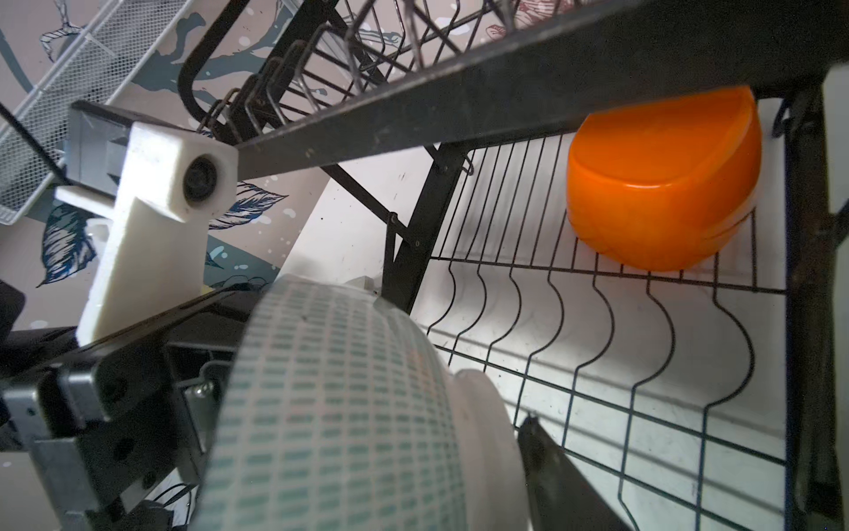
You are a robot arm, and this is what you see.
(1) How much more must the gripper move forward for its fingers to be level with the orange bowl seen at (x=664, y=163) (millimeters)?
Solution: About 114 mm
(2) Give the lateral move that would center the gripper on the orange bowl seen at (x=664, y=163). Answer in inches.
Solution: Right by 5.6 in
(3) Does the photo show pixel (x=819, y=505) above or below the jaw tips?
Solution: Below
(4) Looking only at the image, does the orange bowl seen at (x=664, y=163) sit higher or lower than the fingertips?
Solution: Higher
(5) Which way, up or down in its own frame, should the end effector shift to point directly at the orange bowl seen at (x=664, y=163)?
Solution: Up
